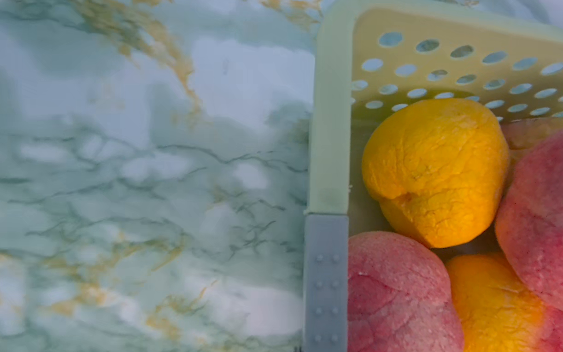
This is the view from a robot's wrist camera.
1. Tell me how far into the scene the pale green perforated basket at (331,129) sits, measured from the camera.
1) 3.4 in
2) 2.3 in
1) 3.4 in
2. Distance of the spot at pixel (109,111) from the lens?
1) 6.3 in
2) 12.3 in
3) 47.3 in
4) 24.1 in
1) 6.3 in
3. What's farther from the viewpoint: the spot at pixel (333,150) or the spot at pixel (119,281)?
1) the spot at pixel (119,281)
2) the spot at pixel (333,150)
1) the spot at pixel (119,281)
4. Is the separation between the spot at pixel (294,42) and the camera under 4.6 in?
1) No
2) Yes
1) No
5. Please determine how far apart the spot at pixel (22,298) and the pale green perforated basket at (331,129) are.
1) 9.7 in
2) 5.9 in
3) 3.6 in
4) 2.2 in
2) 5.9 in
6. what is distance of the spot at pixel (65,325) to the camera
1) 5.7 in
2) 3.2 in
1) 5.7 in
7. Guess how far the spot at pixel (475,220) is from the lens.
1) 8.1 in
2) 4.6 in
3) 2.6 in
2) 4.6 in
